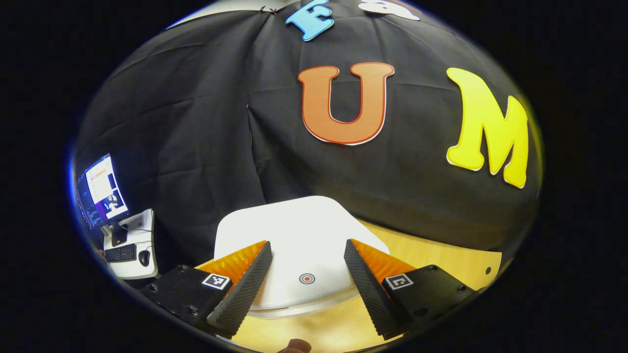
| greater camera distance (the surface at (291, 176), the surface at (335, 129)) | surface at (291, 176) |
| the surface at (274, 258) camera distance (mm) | 143 |
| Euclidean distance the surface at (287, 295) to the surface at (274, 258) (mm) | 49 |
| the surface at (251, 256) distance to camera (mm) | 115 |
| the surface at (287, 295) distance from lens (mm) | 104 |
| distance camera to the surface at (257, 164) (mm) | 684 |
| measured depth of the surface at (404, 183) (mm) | 364 |
